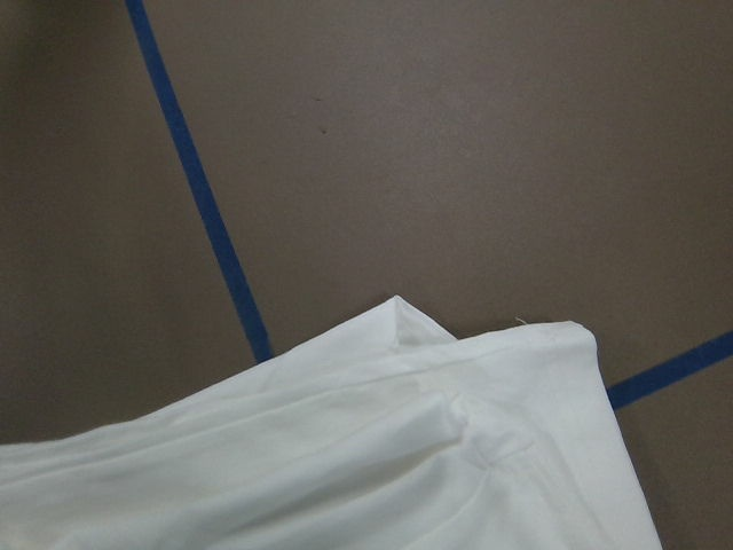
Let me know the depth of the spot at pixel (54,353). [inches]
10.4 inches from the camera.
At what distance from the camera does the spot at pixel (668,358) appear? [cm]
24.1 centimetres, roughly.
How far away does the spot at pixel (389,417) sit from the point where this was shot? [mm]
Estimated at 242 millimetres.
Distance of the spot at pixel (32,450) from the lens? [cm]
That's 24.9 centimetres.
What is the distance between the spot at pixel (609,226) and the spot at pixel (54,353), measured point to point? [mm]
I'd say 284 millimetres.
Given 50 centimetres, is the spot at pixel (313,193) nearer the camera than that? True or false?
true
